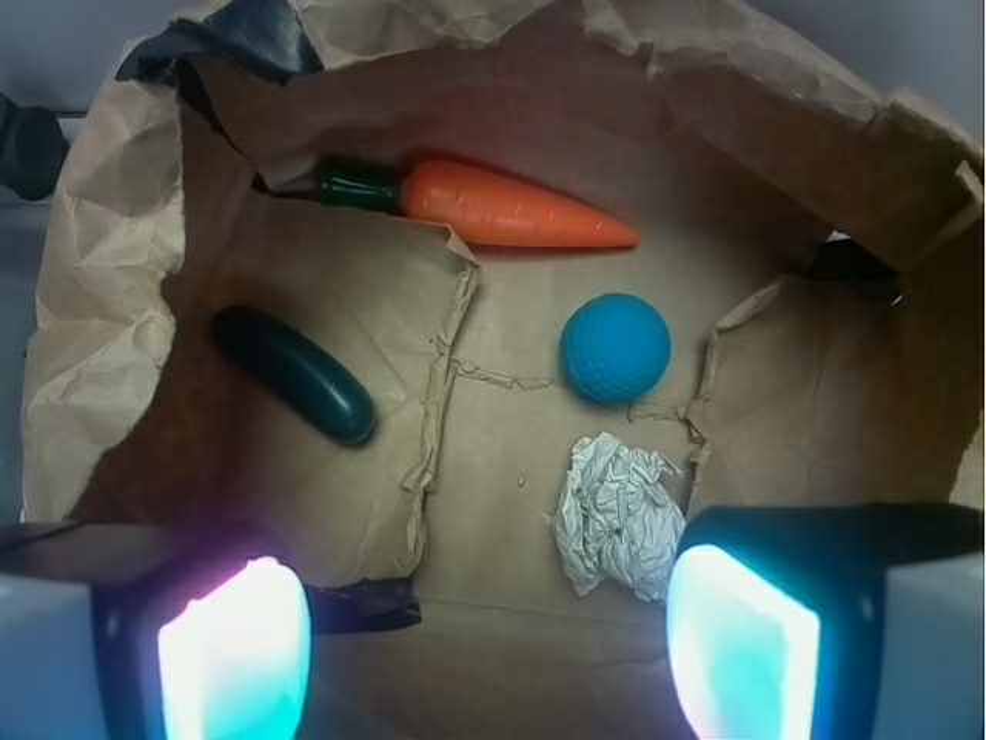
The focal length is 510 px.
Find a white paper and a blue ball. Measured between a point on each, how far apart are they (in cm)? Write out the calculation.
White paper: at (621, 514), depth ~ 16.8 cm
Blue ball: at (615, 349), depth ~ 17.4 cm
Offset in the image plane ~ 5.5 cm
Depth offset = 17.4 - 16.8 = 0.6 cm
Total distance = sqrt(offset in the image plane**2 + depth offset**2) = sqrt(5.5**2 + 0.6**2) = 5.5 cm
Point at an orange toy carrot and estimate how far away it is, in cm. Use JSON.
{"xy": [515, 205], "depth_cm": 19.3}
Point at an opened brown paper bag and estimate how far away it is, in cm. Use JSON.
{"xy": [107, 309], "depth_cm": 10.1}
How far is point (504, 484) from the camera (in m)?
0.202
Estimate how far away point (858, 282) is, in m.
0.191
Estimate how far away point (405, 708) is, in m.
0.191
